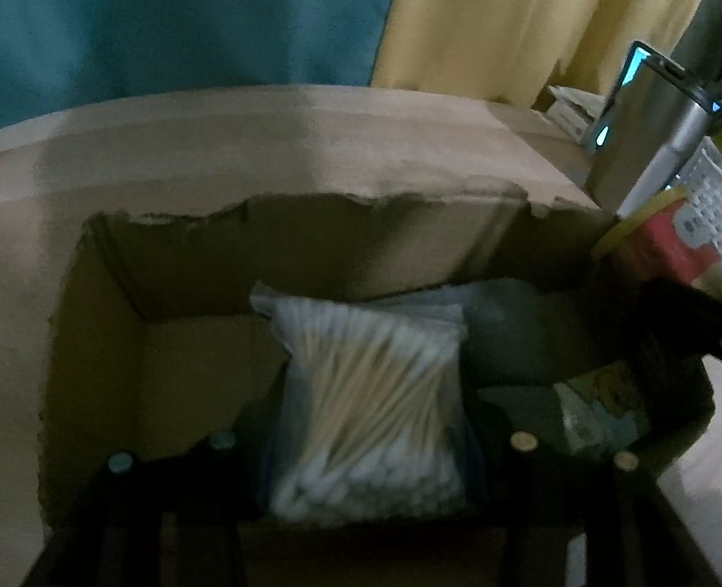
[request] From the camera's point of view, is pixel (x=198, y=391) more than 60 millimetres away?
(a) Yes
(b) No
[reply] (a)
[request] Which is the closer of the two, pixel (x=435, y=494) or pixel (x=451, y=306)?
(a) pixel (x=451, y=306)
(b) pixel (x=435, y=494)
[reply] (b)
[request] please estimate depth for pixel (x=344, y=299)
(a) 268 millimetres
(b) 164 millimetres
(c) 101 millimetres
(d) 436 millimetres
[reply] (b)
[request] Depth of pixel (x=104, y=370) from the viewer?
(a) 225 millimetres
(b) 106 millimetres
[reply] (b)
